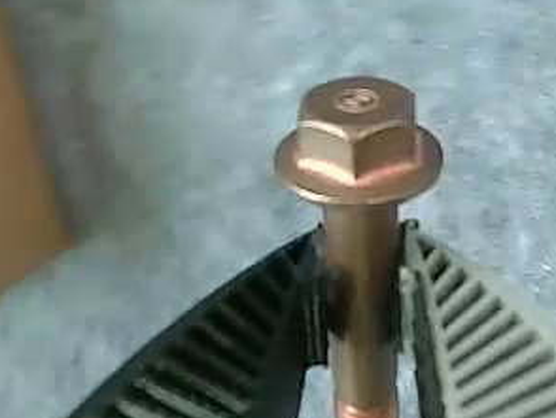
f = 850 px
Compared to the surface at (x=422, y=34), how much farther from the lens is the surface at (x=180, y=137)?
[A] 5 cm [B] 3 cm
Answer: B
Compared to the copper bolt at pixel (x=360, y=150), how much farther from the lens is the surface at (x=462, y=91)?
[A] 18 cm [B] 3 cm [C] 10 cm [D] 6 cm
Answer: D
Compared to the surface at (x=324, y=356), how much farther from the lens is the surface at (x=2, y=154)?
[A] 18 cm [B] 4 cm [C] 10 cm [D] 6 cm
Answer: D
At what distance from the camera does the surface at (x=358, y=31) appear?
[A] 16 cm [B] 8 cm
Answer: A
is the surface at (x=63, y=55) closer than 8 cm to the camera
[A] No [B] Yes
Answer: A
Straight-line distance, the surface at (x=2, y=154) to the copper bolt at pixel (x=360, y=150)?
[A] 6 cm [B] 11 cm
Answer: B
